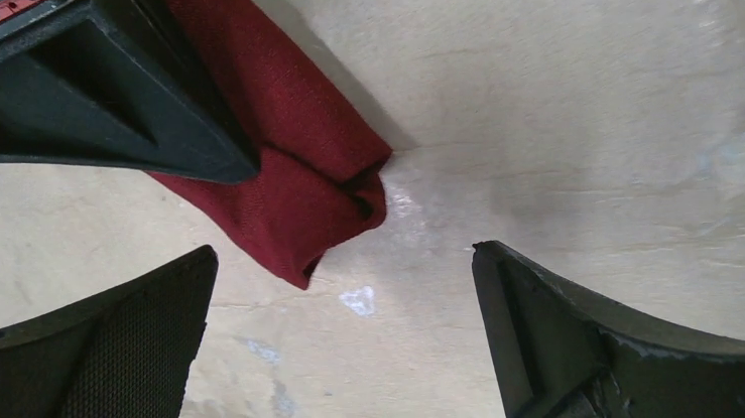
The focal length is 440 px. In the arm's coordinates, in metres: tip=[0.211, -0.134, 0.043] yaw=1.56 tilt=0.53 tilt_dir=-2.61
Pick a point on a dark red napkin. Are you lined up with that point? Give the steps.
Dark red napkin: pixel (288, 214)
Spot straight below the gripper: (370, 226)
Error right in the image: about -0.031 m
Error up in the image: about 0.005 m
Image right, in the arm's axes = (cos(yaw), sin(yaw)) = (cos(1.56), sin(1.56)) = (0.011, 1.000)
Image up, in the arm's axes = (-sin(yaw), cos(yaw)) = (-1.000, 0.011)
Move = error right * image right + error up * image up = -0.031 * (0.011, 1.000) + 0.005 * (-1.000, 0.011) = (-0.005, -0.031) m
Target = tip + move = (0.211, -0.134) + (-0.005, -0.031) = (0.206, -0.165) m
Distance to move = sqrt((-0.005)^2 + (-0.031)^2) = 0.031 m
Lined up (within 0.02 m)? 0.031 >= 0.02, so no
